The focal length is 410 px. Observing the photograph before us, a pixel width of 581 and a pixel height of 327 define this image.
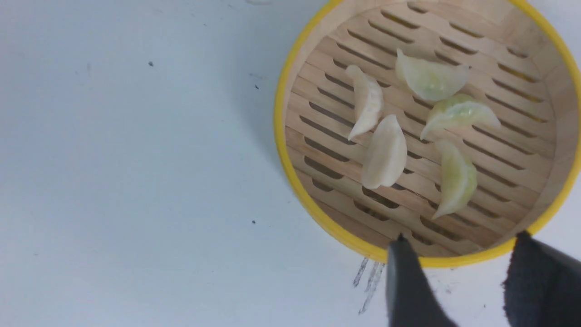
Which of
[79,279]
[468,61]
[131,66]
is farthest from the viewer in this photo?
[131,66]

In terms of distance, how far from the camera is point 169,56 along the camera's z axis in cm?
39.4

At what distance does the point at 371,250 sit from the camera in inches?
11.21

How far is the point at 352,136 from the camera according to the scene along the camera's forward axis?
33.0 centimetres

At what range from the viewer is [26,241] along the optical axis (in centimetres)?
37.8

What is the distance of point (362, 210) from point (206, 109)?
172 mm

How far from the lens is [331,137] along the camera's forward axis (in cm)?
33.9

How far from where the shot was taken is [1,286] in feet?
1.222

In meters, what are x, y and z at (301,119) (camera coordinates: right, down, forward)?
(0.002, -0.043, 0.343)

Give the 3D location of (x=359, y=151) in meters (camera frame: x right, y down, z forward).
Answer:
(0.049, -0.016, 0.334)

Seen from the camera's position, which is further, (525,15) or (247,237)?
(247,237)

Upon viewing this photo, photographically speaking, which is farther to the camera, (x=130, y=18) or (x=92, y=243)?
(x=130, y=18)

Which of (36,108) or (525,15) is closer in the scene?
(525,15)

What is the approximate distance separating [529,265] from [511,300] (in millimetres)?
18

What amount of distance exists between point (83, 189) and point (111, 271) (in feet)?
0.263

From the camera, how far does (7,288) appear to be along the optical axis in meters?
0.372

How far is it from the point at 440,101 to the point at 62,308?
14.31 inches

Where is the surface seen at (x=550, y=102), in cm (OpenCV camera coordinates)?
(19.2, -5.3, 31.6)

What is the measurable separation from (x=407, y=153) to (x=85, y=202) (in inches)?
11.40

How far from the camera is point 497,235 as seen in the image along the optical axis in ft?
1.014

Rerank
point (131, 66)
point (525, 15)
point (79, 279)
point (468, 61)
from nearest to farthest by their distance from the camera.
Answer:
point (525, 15) → point (468, 61) → point (79, 279) → point (131, 66)

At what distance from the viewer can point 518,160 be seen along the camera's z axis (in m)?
0.319

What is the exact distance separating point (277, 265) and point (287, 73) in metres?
0.160
